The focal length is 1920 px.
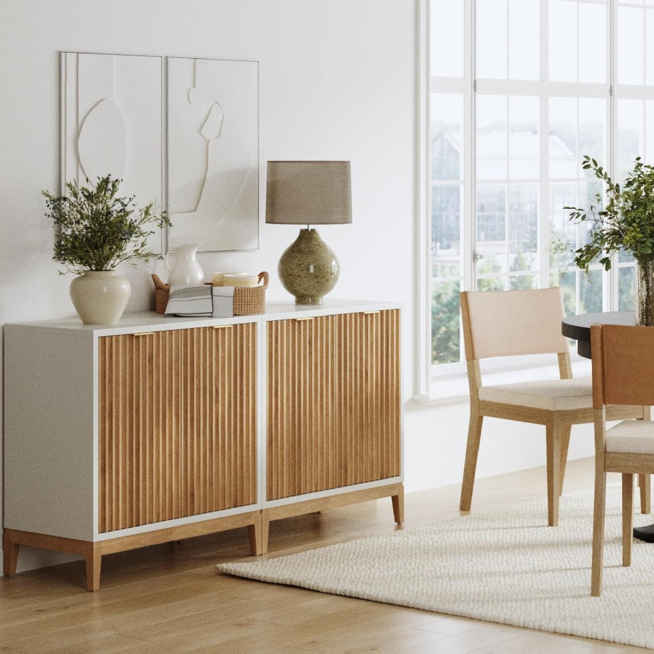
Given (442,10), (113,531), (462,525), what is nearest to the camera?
(113,531)

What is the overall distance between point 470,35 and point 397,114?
2.73 ft

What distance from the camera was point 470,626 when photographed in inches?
221

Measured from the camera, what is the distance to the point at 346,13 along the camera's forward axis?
8183 mm

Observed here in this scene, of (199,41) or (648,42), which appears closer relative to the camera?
(199,41)

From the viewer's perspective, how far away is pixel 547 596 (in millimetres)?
6025

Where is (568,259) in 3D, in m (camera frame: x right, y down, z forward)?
(1.26, -0.35, 10.04)

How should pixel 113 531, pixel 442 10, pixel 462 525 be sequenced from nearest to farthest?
pixel 113 531
pixel 462 525
pixel 442 10

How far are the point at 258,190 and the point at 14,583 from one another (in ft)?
6.65

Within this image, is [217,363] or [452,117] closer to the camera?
[217,363]

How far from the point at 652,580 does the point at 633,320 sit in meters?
1.38

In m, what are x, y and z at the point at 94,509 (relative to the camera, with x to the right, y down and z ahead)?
(-0.75, 0.59, 6.18)

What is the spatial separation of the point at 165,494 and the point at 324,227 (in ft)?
6.35

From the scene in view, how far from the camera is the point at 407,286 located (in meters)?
8.67

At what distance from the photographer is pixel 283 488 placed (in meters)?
7.10

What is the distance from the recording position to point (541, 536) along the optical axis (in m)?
7.25

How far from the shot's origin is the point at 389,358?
25.1 ft

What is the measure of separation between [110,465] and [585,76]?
463 cm

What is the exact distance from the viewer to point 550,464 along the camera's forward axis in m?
7.52

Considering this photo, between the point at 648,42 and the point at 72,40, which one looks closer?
the point at 72,40

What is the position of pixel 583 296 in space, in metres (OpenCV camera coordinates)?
(1.37, -0.16, 10.27)

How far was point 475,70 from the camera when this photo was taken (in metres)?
9.17

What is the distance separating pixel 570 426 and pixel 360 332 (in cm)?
108
